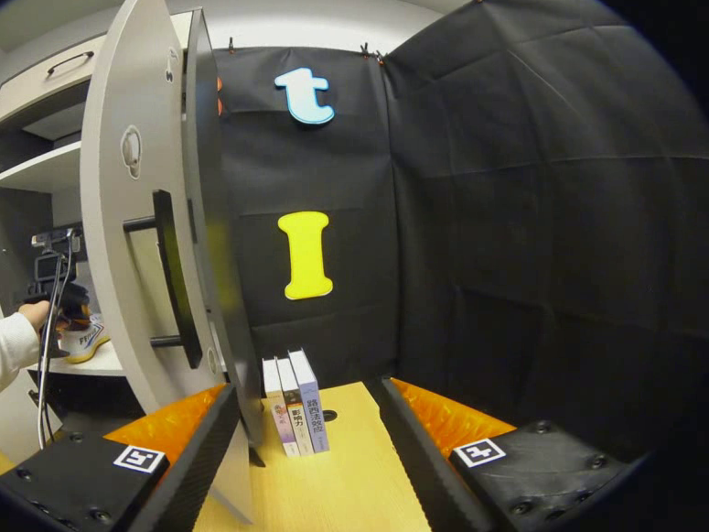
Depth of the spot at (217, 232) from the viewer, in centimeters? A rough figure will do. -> The spot at (217, 232) sits about 47 cm away.
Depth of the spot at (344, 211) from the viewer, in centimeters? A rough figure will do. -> The spot at (344, 211) sits about 102 cm away.
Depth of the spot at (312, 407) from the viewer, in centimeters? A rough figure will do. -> The spot at (312, 407) sits about 57 cm away.
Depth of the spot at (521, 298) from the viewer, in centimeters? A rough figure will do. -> The spot at (521, 298) sits about 69 cm away.
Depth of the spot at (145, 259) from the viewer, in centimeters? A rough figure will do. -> The spot at (145, 259) sits about 19 cm away.
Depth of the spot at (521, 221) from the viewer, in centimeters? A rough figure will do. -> The spot at (521, 221) sits about 66 cm away.
